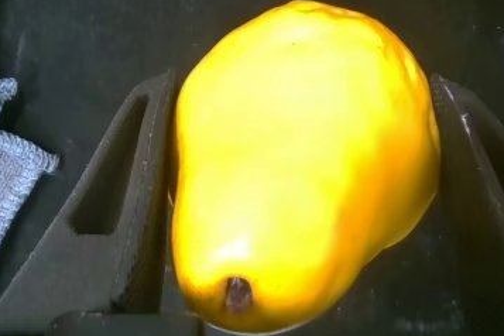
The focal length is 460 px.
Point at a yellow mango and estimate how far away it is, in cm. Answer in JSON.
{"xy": [308, 134], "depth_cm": 9.4}
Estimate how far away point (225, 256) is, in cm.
8.2
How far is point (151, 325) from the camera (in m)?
0.07
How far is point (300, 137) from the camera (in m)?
0.09
